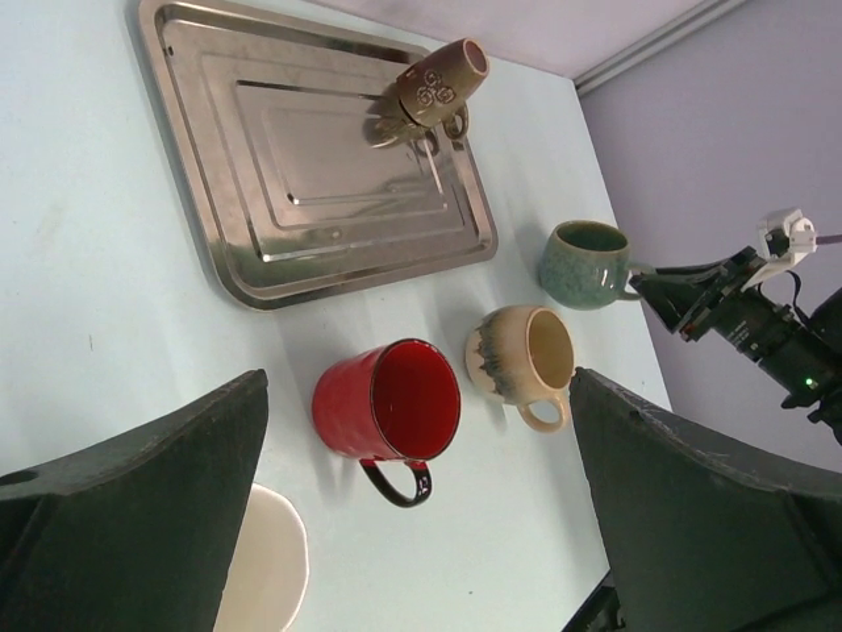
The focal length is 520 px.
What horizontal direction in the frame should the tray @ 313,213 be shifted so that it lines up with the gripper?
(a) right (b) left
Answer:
a
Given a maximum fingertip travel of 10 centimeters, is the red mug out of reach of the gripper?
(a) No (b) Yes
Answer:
b
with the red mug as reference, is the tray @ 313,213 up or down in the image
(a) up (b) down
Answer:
a
